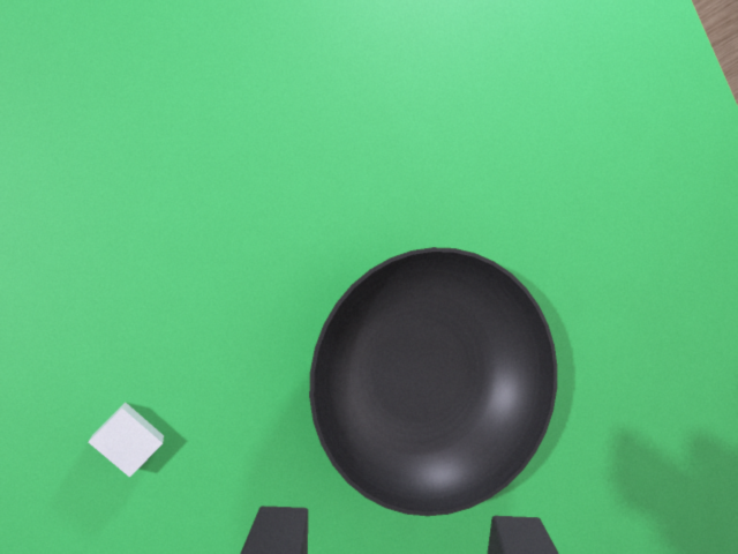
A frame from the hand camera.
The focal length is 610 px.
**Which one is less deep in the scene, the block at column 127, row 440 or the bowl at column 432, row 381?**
block

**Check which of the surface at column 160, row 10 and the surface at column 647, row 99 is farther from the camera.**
surface at column 647, row 99

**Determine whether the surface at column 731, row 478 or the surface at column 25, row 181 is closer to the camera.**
surface at column 25, row 181

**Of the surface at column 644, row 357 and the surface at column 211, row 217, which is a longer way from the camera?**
surface at column 644, row 357

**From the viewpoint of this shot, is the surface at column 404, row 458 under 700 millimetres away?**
yep

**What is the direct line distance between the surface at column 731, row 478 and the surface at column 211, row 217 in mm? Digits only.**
497

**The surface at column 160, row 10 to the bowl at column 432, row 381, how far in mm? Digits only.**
320

